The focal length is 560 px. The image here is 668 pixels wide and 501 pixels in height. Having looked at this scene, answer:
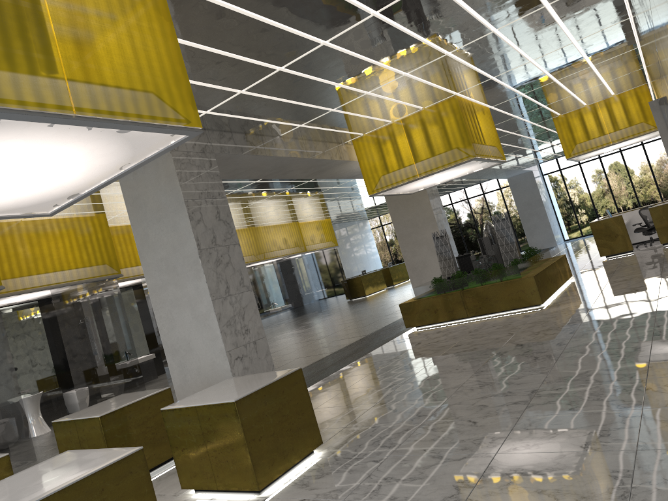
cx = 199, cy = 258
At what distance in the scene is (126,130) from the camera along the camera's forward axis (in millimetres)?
5392

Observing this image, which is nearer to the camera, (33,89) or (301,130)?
(33,89)

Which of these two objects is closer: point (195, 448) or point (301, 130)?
point (195, 448)

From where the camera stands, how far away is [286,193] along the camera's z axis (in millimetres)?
23025

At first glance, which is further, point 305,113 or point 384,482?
point 305,113

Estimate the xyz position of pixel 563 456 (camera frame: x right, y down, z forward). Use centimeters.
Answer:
(349, 190, 534)

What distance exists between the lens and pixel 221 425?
6617 millimetres

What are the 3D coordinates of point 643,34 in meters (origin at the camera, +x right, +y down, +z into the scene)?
(6.44, -3.24, 8.04)

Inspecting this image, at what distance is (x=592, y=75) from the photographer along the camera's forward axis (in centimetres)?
1663

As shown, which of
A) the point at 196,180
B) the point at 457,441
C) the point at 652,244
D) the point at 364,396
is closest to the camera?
the point at 457,441

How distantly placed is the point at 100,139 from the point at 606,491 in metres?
5.35

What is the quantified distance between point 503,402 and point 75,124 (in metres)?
6.55

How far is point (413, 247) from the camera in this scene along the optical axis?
21.7 metres

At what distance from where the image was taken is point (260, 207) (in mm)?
25021

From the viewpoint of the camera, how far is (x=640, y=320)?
999 centimetres

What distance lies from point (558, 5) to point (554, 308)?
713 cm

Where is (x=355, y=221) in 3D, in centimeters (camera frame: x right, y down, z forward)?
(1335, -318, 4727)

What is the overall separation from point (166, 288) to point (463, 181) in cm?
3309

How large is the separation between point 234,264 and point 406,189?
8591 millimetres

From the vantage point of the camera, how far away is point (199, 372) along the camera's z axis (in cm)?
1095

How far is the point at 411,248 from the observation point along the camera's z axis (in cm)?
2171

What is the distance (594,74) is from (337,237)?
1092 inches

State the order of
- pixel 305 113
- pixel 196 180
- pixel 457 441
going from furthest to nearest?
1. pixel 305 113
2. pixel 196 180
3. pixel 457 441
